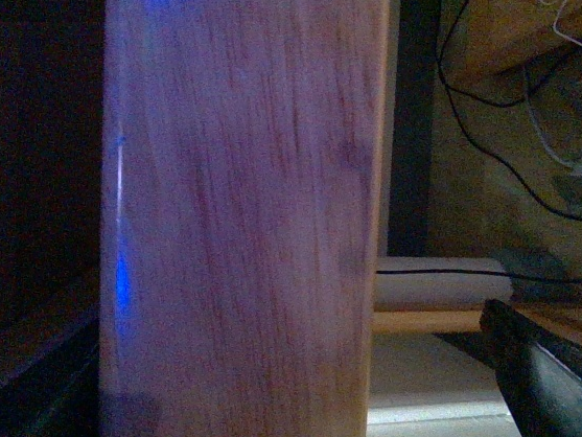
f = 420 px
* **the wooden board at (246, 229) z-depth (centimeters):** 7.1
* **point (304, 289) distance to camera (centimeters):** 7.3
* **point (122, 415) depth from viewpoint (centimeters):** 7.0
* **point (222, 421) depth (centimeters):** 7.2
